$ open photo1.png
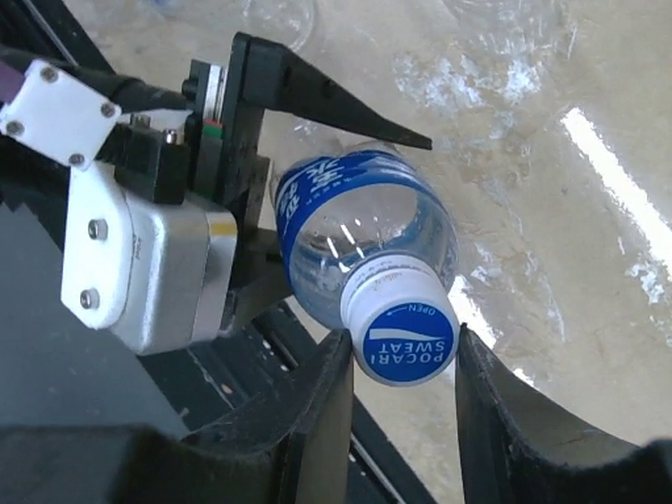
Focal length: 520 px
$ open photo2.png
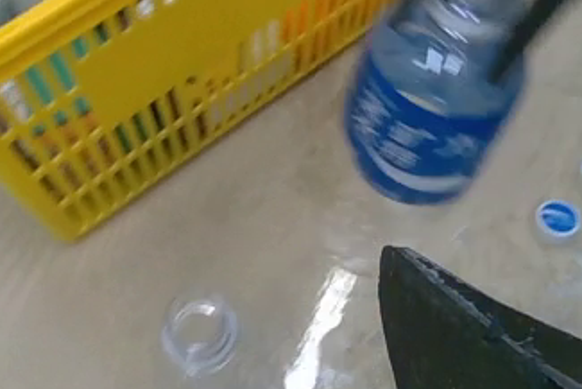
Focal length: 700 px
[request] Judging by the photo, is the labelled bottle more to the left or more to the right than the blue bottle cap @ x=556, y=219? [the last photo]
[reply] left
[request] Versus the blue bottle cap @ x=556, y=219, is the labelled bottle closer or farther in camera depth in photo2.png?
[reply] closer
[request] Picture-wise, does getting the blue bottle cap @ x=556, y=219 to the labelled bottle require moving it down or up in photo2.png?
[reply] up
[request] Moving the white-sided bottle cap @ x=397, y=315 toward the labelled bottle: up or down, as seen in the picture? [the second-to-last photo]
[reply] up
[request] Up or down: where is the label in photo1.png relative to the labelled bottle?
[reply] down
